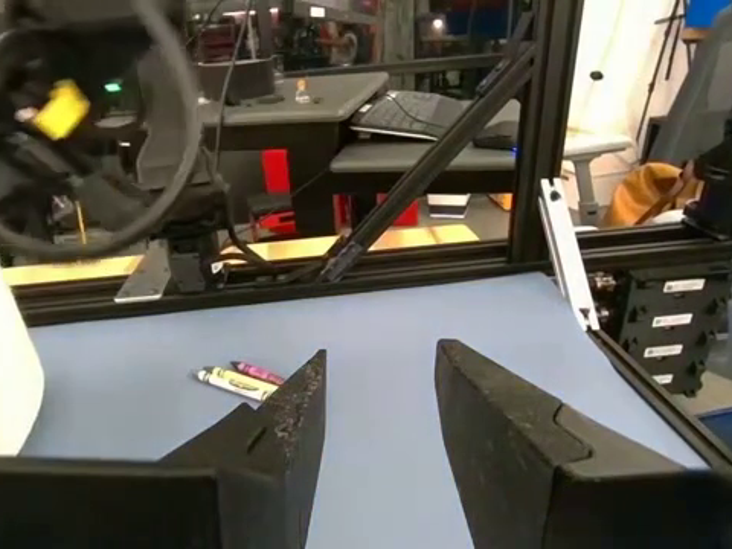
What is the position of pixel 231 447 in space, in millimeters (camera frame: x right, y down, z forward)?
(-17, 21, 60)

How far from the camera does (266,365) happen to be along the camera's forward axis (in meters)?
0.42

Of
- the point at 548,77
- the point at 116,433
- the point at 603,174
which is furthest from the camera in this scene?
the point at 603,174

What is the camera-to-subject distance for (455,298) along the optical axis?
1.683 feet

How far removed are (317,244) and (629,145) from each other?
3.762 feet

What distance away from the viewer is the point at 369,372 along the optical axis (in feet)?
1.34

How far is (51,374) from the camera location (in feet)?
1.37

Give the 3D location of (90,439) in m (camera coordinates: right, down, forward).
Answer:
(-0.202, 0.122, 0.344)

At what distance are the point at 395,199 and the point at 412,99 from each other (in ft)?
2.34

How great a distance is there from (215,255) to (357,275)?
0.504 ft

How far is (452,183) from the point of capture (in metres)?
0.80

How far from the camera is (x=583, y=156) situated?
142.6 centimetres

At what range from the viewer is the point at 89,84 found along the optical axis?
270mm

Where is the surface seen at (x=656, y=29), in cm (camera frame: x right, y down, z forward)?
(143.6, -121.6, 257.4)

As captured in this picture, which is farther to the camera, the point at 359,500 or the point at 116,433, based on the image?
the point at 116,433

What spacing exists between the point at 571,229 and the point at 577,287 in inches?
2.33

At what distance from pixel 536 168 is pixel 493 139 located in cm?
34.3

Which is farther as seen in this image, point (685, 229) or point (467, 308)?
point (685, 229)

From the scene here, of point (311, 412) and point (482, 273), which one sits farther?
point (482, 273)

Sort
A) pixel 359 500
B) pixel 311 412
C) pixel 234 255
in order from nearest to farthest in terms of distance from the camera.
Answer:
pixel 311 412 < pixel 359 500 < pixel 234 255

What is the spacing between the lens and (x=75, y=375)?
414mm

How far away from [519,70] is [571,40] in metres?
0.05

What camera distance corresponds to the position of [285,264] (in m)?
0.55
